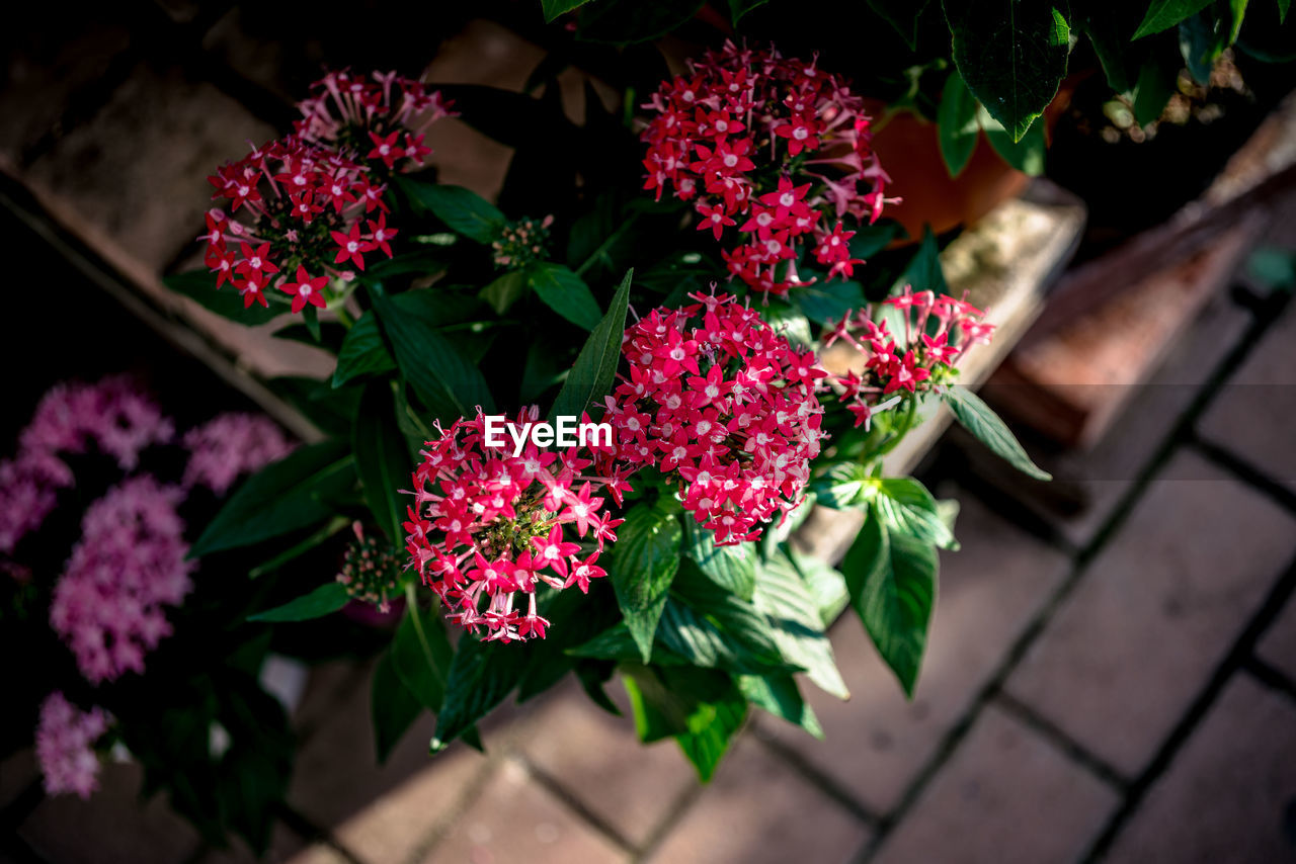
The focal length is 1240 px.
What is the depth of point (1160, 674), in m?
0.666
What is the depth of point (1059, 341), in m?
0.661
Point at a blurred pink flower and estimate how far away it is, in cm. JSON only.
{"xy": [122, 579], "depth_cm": 49.8}
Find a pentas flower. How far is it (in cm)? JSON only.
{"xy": [766, 160], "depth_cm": 38.9}
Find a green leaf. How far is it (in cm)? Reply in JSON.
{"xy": [893, 595], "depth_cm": 40.6}
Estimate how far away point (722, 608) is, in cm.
40.6
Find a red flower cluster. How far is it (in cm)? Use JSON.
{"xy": [718, 414], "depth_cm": 33.5}
